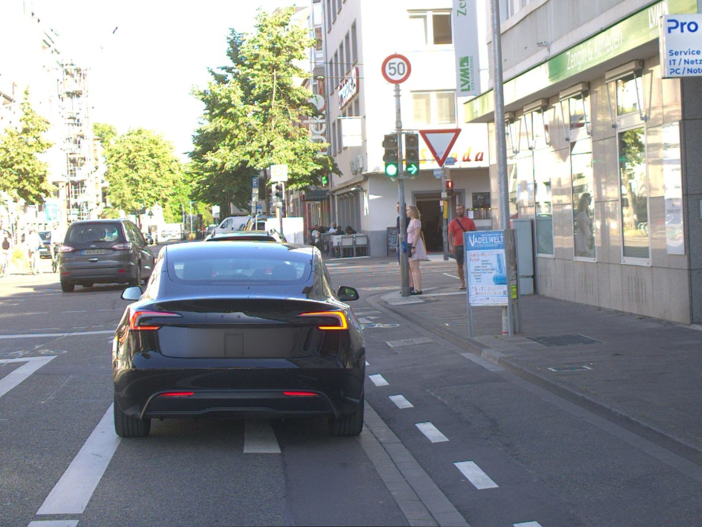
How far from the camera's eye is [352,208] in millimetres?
74189

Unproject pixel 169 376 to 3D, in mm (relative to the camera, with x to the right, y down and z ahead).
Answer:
(-1210, 746, 10003)

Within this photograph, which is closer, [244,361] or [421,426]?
[244,361]

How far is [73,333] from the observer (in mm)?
23295

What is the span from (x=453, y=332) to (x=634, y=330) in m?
2.50

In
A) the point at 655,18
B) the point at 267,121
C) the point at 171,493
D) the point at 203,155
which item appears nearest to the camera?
the point at 171,493

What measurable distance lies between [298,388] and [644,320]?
10.5 meters

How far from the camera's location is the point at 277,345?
33.3 feet

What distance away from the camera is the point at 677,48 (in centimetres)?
1718

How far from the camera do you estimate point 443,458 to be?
10.2m

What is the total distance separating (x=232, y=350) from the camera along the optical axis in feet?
33.2

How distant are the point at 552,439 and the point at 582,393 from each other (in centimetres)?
190

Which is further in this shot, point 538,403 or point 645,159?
point 645,159

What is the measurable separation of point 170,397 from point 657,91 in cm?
1062

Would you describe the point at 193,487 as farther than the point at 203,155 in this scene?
No

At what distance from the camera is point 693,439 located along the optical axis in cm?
954

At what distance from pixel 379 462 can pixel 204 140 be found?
218 feet

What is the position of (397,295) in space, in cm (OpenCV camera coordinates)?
(95, 65, 3105)

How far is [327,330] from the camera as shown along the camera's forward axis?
10151 mm

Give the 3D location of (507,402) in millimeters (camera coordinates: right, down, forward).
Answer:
(1339, 1180, 12865)

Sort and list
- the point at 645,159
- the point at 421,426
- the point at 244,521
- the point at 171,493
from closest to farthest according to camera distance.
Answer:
the point at 244,521 < the point at 171,493 < the point at 421,426 < the point at 645,159

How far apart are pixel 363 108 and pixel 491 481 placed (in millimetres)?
56531

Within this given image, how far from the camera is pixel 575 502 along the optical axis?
8.28 m
